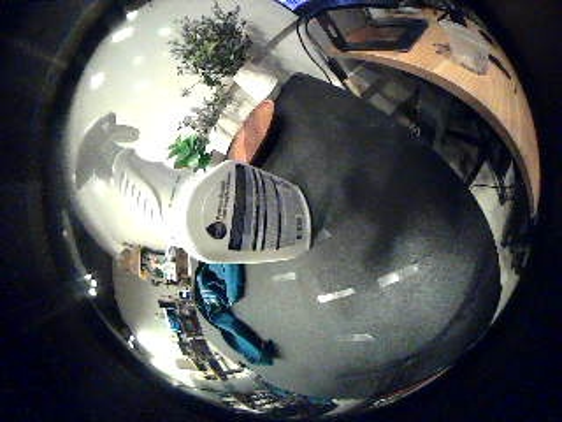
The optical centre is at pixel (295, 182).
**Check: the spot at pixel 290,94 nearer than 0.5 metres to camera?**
Yes

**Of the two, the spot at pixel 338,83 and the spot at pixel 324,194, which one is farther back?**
The spot at pixel 338,83

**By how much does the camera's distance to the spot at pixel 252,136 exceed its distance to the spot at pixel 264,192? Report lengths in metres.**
~0.213 metres

